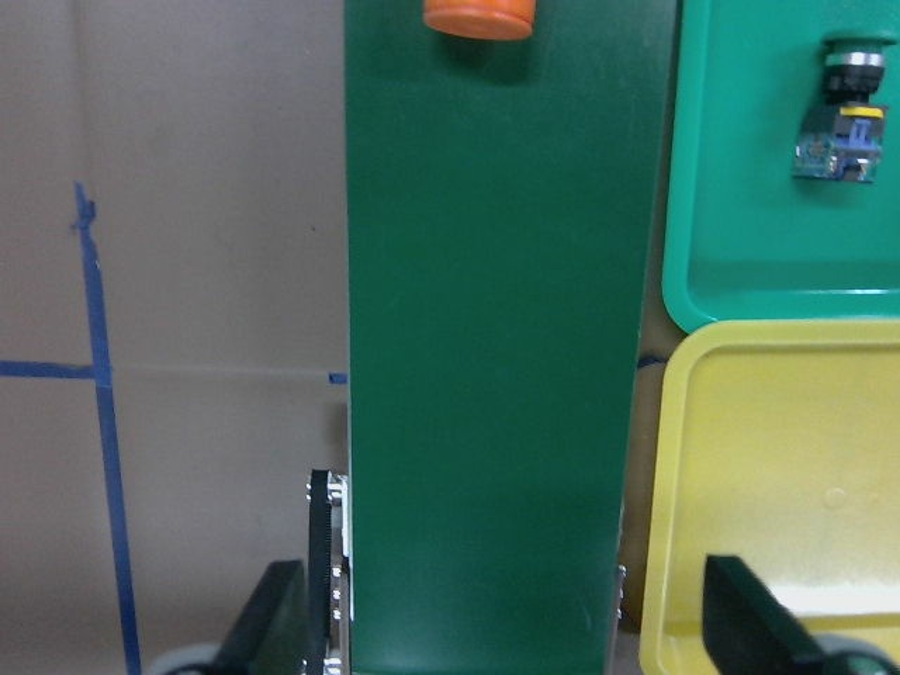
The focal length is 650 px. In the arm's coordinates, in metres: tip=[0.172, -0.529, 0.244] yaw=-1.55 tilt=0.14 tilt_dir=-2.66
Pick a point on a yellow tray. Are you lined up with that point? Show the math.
Yellow tray: at (788, 464)
Where the gripper would land: (455, 377)
Gap right in the picture ≈ 0.224 m
Gap up in the picture ≈ -0.087 m
Picture right, in the arm's axes = (cos(yaw), sin(yaw)) = (cos(-1.55), sin(-1.55)) = (0.021, -1.000)
Picture up, in the arm's axes = (-sin(yaw), cos(yaw)) = (1.000, 0.021)
Move = gap right × picture right + gap up × picture up = 0.224 × (0.021, -1.000) + (-0.087) × (1.000, 0.021) = (-0.082, -0.226) m
Goal = tip + move = (0.172, -0.529) + (-0.082, -0.226) = (0.090, -0.755) m
Length of the move = √((-0.082)² + (-0.226)²) = 0.240 m
Lined up (within 0.02 m)? 0.240 ≥ 0.02, so no
